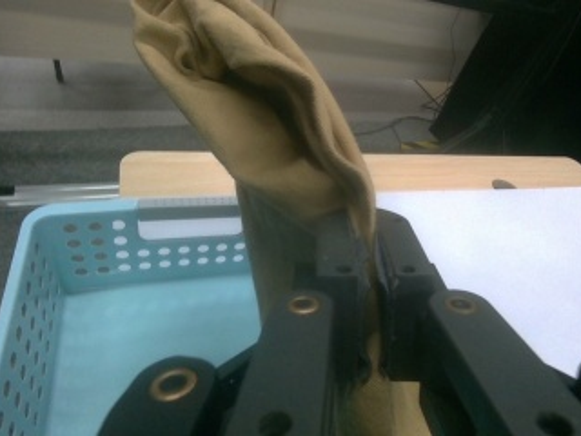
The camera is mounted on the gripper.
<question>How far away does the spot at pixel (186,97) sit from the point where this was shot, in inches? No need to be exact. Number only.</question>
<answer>4</answer>
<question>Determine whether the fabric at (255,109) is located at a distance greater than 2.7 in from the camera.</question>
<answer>yes</answer>
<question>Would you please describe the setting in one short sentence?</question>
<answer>It is an indoor scene with a light wood tabletop that has a white sheet or board on its right side.</answer>
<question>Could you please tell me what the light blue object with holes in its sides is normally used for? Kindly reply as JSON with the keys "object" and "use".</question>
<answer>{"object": "basket", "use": "storing or carrying items"}</answer>
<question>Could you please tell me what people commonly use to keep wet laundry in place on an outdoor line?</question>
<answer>Clothes pegs</answer>
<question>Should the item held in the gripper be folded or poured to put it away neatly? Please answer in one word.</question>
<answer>Folded</answer>
